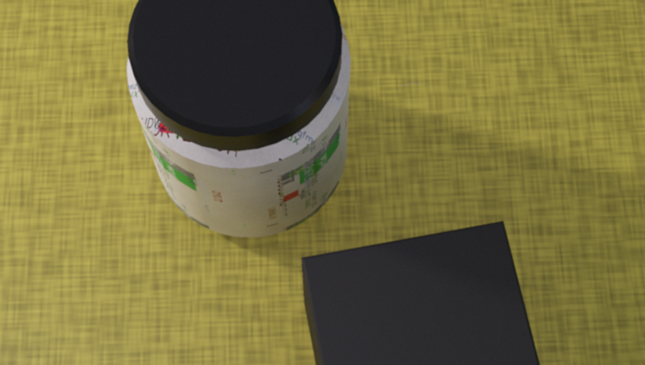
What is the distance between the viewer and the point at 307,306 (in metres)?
0.40

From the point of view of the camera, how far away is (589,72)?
461 millimetres

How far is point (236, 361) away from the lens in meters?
0.42

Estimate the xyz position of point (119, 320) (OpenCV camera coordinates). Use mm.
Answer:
(-71, 48, 428)

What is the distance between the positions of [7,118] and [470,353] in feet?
0.65

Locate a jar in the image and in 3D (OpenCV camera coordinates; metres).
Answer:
[243,107], at (-0.023, -0.022, 0.354)

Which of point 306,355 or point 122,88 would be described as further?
point 122,88

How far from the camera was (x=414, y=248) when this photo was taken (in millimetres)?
378

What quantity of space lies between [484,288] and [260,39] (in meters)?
0.10

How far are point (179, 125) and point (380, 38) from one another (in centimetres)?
13.3

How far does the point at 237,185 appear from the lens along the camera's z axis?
0.38 metres

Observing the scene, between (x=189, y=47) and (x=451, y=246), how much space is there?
0.329ft

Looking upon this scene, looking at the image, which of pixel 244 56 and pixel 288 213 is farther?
pixel 288 213

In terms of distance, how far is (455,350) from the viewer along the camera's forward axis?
1.203ft

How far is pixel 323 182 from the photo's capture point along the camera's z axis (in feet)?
1.36

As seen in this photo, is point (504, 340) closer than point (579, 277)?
Yes

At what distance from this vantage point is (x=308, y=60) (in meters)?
0.36

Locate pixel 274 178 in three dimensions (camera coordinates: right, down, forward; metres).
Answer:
(-0.015, -0.001, 0.382)
